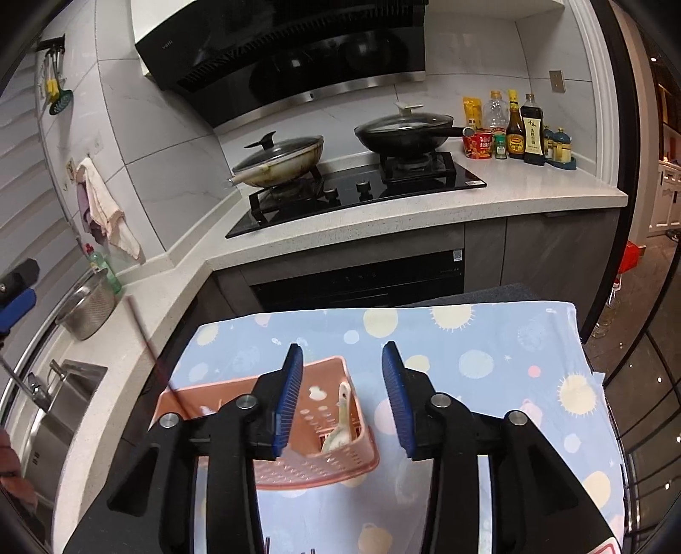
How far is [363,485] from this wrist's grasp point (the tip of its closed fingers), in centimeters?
20.3

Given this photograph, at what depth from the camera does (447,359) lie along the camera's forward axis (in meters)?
0.325

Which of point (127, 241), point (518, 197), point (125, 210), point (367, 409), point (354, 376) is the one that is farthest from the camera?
point (127, 241)

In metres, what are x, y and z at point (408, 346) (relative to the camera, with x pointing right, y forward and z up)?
(0.094, 0.358, -0.084)

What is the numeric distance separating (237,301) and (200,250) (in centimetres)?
19.9

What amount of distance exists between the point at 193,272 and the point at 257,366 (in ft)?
1.215

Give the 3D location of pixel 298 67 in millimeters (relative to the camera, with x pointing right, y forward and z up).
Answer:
(-157, 693, 778)

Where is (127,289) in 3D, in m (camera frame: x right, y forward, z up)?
(-0.743, 0.692, -0.012)

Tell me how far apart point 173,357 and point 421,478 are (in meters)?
0.524

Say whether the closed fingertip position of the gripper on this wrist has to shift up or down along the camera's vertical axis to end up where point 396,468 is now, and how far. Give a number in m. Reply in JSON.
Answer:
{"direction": "down", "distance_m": 0.160}

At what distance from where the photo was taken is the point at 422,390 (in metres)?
0.083

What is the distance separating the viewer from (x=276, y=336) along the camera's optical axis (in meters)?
0.428

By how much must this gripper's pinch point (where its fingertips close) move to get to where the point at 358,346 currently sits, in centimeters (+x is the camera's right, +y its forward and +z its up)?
(2.3, 25.4, -5.1)

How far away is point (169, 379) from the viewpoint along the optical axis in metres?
0.411

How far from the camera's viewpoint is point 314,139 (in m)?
0.747

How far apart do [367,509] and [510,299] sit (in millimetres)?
362

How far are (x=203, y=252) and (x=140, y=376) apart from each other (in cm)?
42.6

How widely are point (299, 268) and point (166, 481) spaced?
643 millimetres

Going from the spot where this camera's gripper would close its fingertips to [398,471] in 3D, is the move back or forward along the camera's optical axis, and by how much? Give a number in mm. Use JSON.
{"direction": "forward", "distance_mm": 100}

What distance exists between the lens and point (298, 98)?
2.672 feet

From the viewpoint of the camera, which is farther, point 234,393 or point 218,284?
point 218,284

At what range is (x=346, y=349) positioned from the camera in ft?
1.254

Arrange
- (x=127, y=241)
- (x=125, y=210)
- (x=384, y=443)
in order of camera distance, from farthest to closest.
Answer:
(x=127, y=241) → (x=125, y=210) → (x=384, y=443)

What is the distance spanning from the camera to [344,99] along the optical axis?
0.869 m

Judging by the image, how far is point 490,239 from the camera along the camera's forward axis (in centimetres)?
58.9

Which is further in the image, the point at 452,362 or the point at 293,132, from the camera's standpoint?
the point at 293,132

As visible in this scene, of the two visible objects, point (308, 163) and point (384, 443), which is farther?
point (308, 163)
